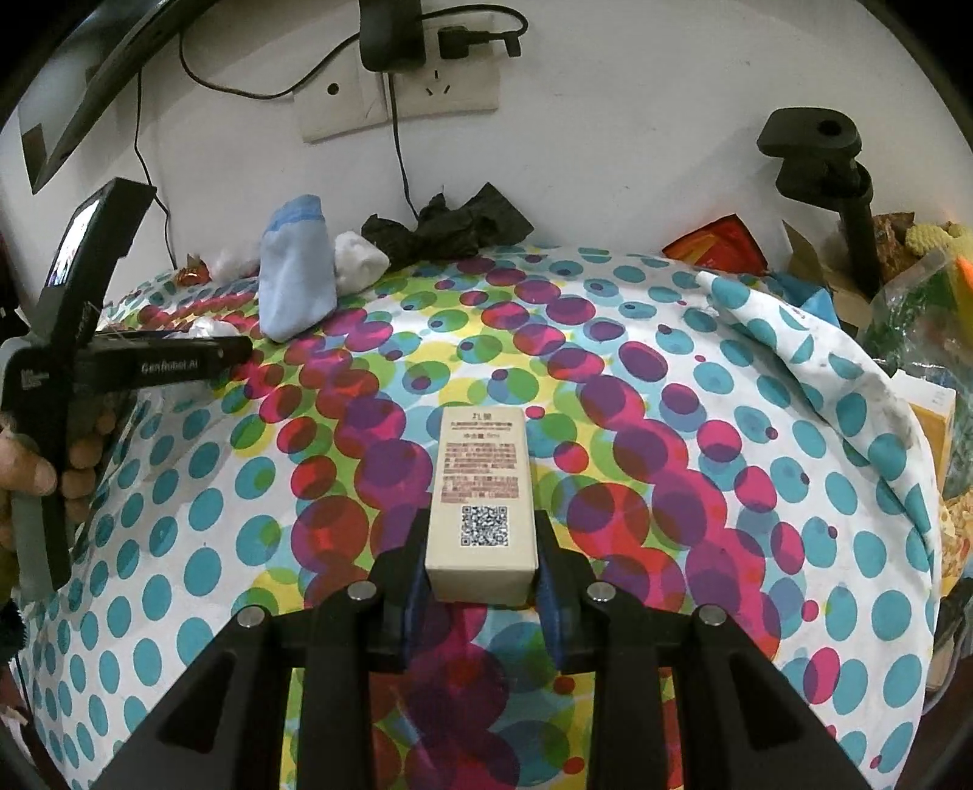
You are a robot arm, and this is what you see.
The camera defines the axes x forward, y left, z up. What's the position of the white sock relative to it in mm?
(222, 80, 106)

